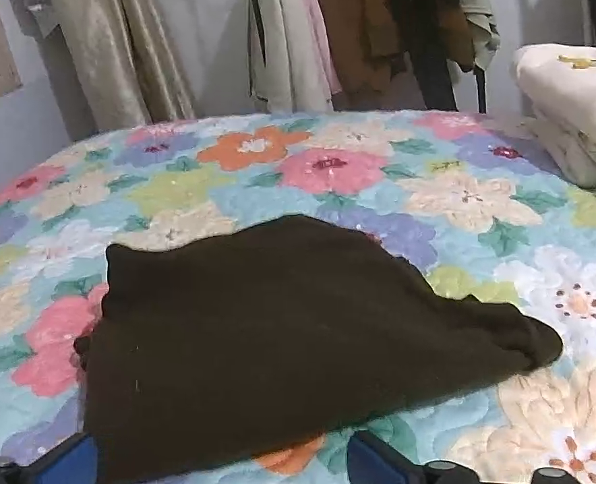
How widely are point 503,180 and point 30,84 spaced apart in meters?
1.358

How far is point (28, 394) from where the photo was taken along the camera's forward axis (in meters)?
0.351

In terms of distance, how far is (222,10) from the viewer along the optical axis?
1465 millimetres

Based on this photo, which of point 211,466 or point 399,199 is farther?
point 399,199

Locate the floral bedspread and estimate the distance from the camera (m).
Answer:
(567, 440), 0.264 m

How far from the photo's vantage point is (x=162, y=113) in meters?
1.434

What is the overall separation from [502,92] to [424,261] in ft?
3.529

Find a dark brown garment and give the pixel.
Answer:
[284, 325]

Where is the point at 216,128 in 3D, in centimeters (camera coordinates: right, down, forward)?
(-14.7, -21.7, 92.5)

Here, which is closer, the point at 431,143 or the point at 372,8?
the point at 431,143

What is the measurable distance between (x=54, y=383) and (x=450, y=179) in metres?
0.492

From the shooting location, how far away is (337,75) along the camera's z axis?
113.5cm

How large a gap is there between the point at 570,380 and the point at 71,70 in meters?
1.566

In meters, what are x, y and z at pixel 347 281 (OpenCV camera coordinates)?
(0.038, 0.029, 0.383)

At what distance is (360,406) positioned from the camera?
0.295 meters

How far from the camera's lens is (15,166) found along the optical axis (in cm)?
129.4

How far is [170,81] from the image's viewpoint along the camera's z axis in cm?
145.4

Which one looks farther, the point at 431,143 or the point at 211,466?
the point at 431,143

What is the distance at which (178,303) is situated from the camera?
1.185 ft
